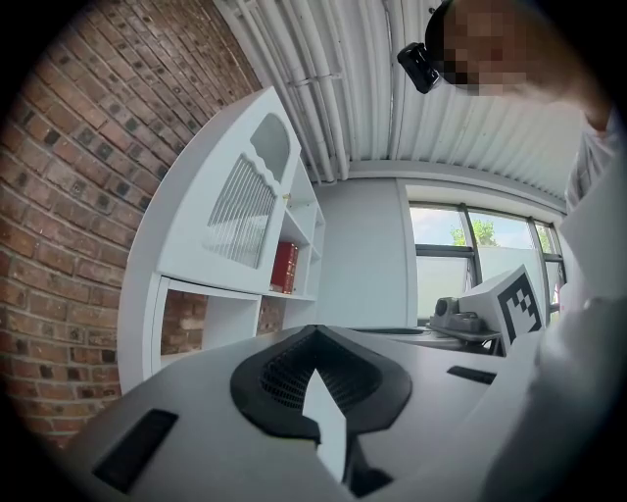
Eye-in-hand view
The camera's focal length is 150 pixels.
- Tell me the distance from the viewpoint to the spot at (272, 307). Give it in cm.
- 103.1 centimeters
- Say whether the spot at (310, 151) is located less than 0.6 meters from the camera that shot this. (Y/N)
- N
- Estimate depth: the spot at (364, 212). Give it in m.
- 1.510 meters
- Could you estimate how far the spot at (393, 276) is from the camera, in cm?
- 124.5 centimeters
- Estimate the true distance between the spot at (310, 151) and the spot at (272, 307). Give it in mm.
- 1390 millimeters
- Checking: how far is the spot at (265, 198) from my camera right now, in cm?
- 40.4 centimeters
